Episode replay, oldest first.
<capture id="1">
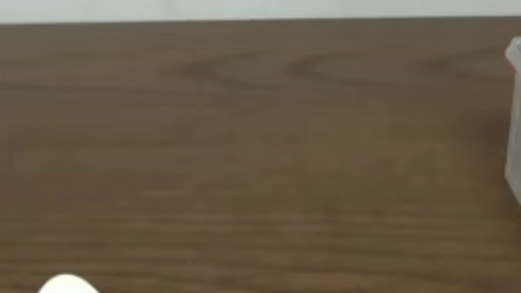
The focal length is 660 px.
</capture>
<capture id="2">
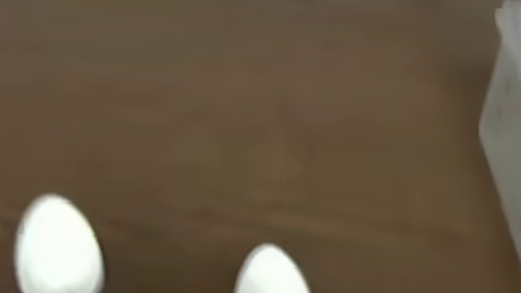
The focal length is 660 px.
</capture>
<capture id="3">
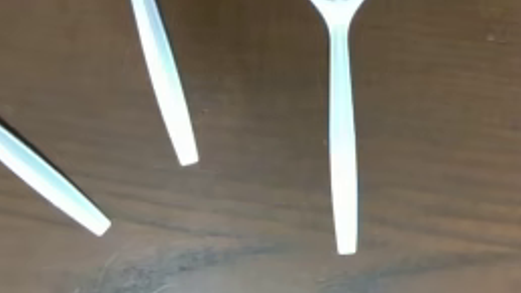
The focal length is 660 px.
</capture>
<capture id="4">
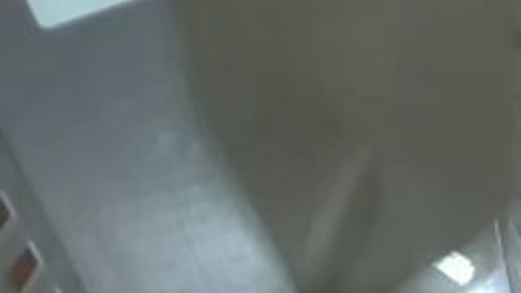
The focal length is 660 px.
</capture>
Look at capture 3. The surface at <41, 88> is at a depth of 0.293 m.
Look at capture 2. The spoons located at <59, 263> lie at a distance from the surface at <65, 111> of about 0.119 m.
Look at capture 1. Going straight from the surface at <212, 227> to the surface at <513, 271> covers 0.166 m.
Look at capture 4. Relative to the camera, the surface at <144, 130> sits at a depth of 0.154 m.
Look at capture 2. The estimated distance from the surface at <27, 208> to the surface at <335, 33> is 0.253 m.
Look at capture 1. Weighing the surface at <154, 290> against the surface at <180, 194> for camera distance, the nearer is the surface at <154, 290>.
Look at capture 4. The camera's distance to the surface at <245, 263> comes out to 0.170 m.
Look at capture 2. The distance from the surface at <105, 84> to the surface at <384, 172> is 0.188 m.
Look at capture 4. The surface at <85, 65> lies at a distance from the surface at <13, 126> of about 0.023 m.
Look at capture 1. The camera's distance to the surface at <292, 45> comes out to 0.571 m.
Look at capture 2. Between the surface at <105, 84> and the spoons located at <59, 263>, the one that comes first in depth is the spoons located at <59, 263>.
